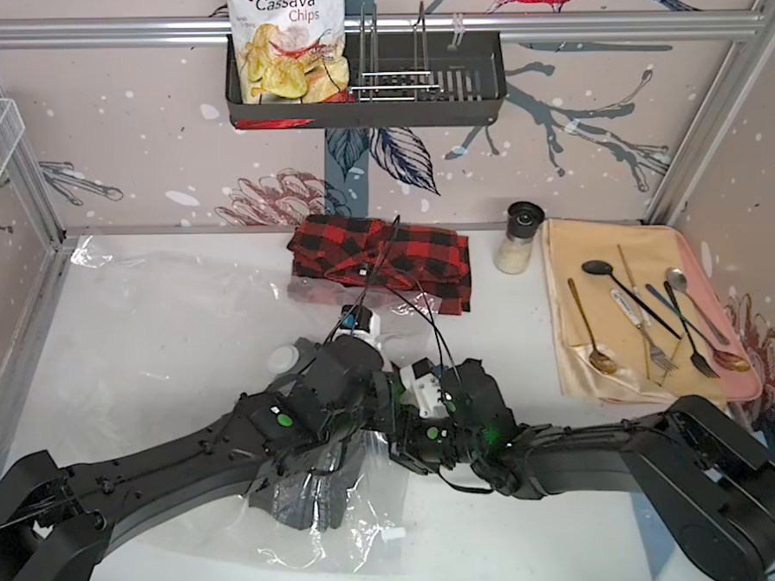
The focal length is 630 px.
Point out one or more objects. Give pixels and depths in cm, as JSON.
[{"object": "glass shaker black lid", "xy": [517, 251], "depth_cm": 113.9}, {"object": "Chuba cassava chips bag", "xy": [289, 7], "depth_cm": 82.6}, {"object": "black ladle spoon", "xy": [596, 268], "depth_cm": 115.6}, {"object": "white handled fork", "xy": [626, 306], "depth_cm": 109.2}, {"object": "iridescent spoon", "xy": [726, 359], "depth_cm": 101.9}, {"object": "gold spoon", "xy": [601, 362], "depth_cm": 101.8}]
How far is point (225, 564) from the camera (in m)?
0.842
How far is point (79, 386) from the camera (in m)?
1.024
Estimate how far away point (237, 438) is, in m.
0.572
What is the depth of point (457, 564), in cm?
83.5
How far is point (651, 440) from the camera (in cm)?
51.6
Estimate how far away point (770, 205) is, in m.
0.971
